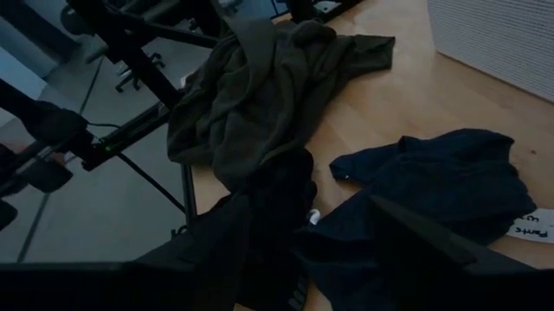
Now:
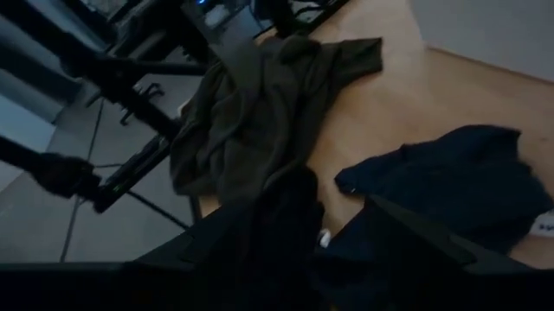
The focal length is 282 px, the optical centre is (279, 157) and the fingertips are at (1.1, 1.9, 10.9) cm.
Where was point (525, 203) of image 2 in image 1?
[509, 203]
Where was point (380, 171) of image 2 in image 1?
[376, 161]
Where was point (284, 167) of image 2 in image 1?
[283, 145]
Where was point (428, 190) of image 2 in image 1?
[420, 181]
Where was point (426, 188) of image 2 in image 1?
[419, 179]
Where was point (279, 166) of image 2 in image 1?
[278, 144]
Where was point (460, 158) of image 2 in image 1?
[455, 155]
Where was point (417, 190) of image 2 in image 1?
[411, 179]
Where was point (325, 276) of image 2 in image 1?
[309, 251]
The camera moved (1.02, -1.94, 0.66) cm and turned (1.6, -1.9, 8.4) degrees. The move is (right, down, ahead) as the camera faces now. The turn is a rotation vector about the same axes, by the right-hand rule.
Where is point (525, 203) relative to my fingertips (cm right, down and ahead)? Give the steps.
Same point in image 1: (509, 203)
Lens distortion: small
Corrected for the turn = (509, 203) rotated by (-1.6, 1.9, -8.4) degrees = (531, 177)
Shift in y = 177 - 203 = -26 px
Pixels from centre = 177 - 157 = 20 px
Depth = (focal length · move down - pixels from centre · move ahead) / shift = (282 · (-1.94) - 20 · 0.66) / (-26) = (-547.08 - 13.2) / (-26) = -560.28 / (-26) = 21.5 cm
Right of the camera ≈ 19.0 cm
Down from the camera ≈ 3.6 cm
From the fingertips = (right, down, depth) - fingertips = (19.0, 3.6, 21.5) - (1.1, 1.9, 10.9) = (17.9, 1.7, 10.6) cm
If I closed now, would that point be between the fingertips? no
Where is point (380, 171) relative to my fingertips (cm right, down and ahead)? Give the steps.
Same point in image 1: (376, 161)
Lens distortion: small
Corrected for the turn = (376, 161) rotated by (-1.6, 1.9, -8.4) degrees = (387, 154)
Shift in y = 154 - 171 = -17 px
Pixels from centre = 154 - 157 = -3 px
Depth = (focal length · move down - pixels from centre · move ahead) / shift = (282 · (-1.94) - (-3) · 0.66) / (-17) = (-547.08 - (-1.98)) / (-17) = -545.1 / (-17) = 32.1 cm
Right of the camera = (x - centre x) · depth / focal length = (380 - 279) · 32.1 / 282 = 11.5 cm
Down from the camera = (y - centre y) · depth / focal length = (171 - 157) · 32.1 / 282 = 1.6 cm
From the fingertips = (right, down, depth) - fingertips = (11.5, 1.6, 32.1) - (1.1, 1.9, 10.9) = (10.4, -0.3, 21.2) cm
If I closed now, would that point be between the fingertips? no
